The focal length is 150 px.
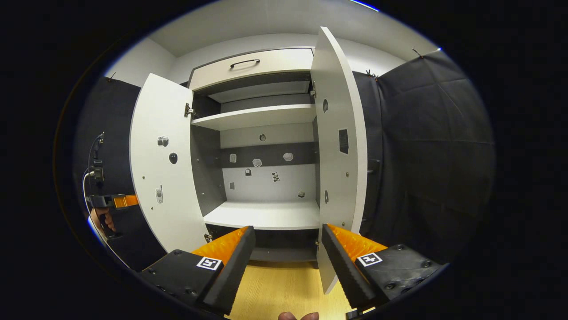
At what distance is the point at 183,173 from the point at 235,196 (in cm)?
25.3

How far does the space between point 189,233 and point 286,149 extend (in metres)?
0.40

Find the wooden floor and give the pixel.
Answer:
[284, 289]

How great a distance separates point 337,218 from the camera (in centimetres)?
15.5

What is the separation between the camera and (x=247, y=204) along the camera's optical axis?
45.4 cm

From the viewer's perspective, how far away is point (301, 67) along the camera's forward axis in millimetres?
249

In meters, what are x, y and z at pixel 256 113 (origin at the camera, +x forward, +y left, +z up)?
(0.296, 0.064, 0.126)

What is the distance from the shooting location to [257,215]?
0.36 m

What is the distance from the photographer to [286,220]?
33.2cm

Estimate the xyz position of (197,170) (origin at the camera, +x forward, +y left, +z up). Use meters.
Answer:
(0.330, 0.233, -0.020)

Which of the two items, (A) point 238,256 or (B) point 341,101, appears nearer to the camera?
(A) point 238,256

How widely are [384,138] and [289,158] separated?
50.1cm

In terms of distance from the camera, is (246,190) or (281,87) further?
(246,190)

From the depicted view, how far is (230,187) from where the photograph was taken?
1.592 feet

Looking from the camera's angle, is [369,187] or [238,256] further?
[369,187]

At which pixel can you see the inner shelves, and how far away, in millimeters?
[257, 116], 321 millimeters

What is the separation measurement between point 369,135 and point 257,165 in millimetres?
532

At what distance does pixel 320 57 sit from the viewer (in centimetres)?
15.2

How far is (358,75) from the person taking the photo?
0.57 metres
